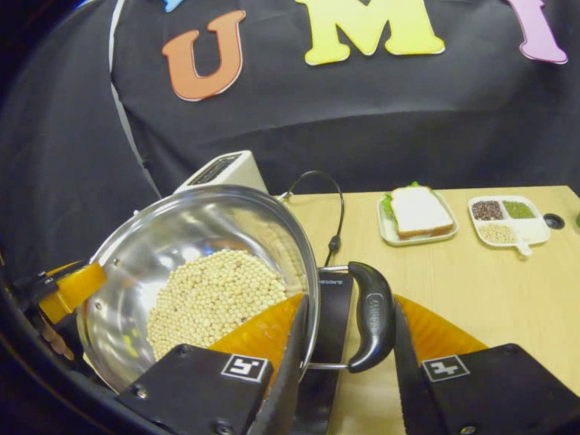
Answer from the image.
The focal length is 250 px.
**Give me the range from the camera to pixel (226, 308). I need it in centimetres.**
That's 21.5 centimetres.

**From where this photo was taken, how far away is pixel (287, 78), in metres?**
It's about 0.555 metres away.

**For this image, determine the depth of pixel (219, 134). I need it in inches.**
27.2 inches, roughly.

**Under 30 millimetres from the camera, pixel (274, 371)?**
no

